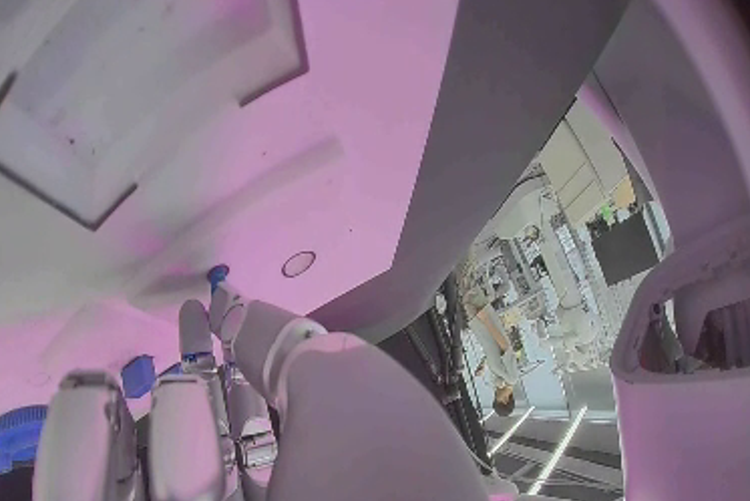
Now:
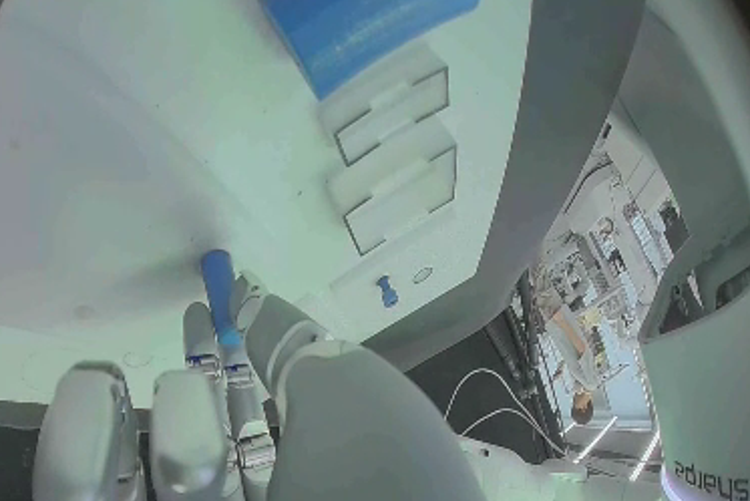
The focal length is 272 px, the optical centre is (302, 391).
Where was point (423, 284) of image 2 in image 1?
[307, 280]
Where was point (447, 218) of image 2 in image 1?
[332, 163]
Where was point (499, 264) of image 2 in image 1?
[425, 257]
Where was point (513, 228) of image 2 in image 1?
[448, 206]
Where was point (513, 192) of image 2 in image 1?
[454, 141]
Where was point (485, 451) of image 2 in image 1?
hidden
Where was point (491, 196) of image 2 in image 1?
[417, 136]
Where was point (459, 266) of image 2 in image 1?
[366, 255]
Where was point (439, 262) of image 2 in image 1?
[330, 246]
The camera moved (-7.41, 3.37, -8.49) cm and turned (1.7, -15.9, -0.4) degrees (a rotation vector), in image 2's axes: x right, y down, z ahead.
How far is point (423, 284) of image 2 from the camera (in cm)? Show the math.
Match in image 1: (307, 280)
Lens distortion: too large to triangulate
Estimated depth ≈ 26.9 cm
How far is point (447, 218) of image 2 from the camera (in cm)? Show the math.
Match in image 1: (332, 163)
Lens distortion: too large to triangulate
Estimated depth ≈ 18.2 cm
